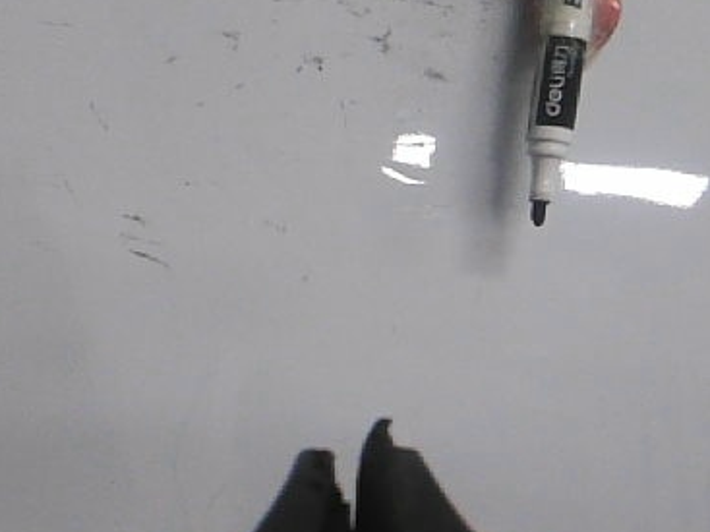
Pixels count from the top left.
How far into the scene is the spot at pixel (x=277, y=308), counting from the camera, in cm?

around 32.4 centimetres

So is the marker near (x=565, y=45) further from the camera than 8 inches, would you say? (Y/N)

Y

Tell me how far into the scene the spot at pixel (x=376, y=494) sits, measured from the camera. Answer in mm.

around 114 millimetres

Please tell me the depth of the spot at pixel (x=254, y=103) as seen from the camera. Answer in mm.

around 318 millimetres

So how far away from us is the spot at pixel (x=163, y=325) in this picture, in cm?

around 32.2 centimetres

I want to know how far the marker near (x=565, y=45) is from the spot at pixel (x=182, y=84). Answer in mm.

around 124 millimetres

